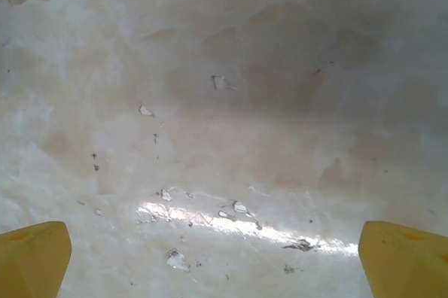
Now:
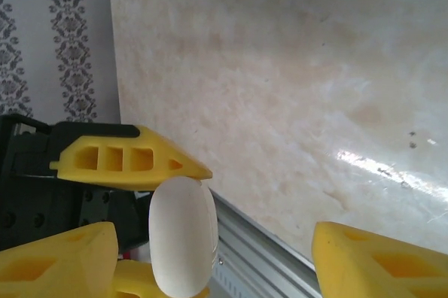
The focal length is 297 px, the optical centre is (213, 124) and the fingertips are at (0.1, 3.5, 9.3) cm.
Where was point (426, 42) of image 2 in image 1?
[88, 63]
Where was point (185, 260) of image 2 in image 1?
out of view
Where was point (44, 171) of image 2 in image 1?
out of view
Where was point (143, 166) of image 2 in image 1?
out of view
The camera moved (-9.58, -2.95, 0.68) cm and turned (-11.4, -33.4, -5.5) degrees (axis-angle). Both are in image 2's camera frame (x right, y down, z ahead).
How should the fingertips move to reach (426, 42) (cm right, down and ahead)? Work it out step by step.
Match in image 1: (88, 63)
Lens distortion: small
Without the rotation = (88, 63) rotated by (11.4, 33.4, 5.5) degrees = (276, -1)
Disparity in x = 276 - 426 = -150 px
Pixels from centre = 276 - 213 = 63 px
Depth = (focal length * move right - pixels from centre * move ahead) / disparity = (297 * (-9.58) - 63 * 0.68) / (-150) = (-2845.26 - 42.84) / (-150) = -2888.1 / (-150) = 19.3 cm
Right of the camera ≈ 14.1 cm
Down from the camera ≈ -5.4 cm
Offset = (right, down, depth) - fingertips = (14.1, -5.4, 19.3) - (0.1, 3.5, 9.3) = (14.0, -8.9, 10.0) cm
Between the fingers? no
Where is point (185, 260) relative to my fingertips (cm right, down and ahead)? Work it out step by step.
Match in image 1: out of view, so can't triangulate
Estimated depth ≈ 10.4 cm
Right of the camera = (x - centre x) * depth / focal length = (185 - 213) * 10.4 / 297 = -1.0 cm
Down from the camera = (y - centre y) * depth / focal length = (260 - 124) * 10.4 / 297 = 4.8 cm
Offset = (right, down, depth) - fingertips = (-1.0, 4.8, 10.4) - (0.1, 3.5, 9.3) = (-1.1, 1.3, 1.1) cm
Between the fingers? maybe
